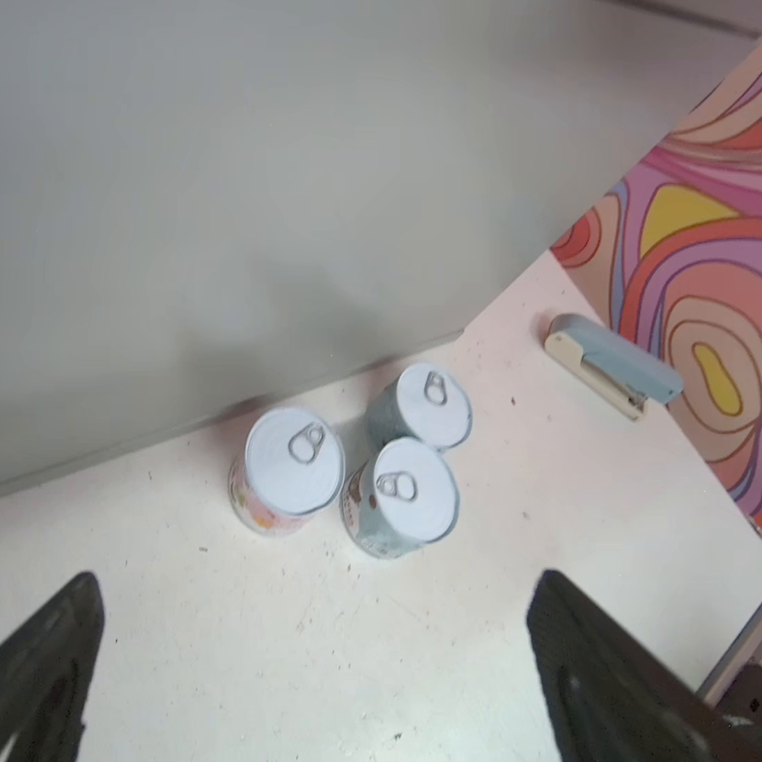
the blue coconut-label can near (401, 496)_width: 9 centimeters
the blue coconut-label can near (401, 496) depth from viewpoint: 35 centimeters
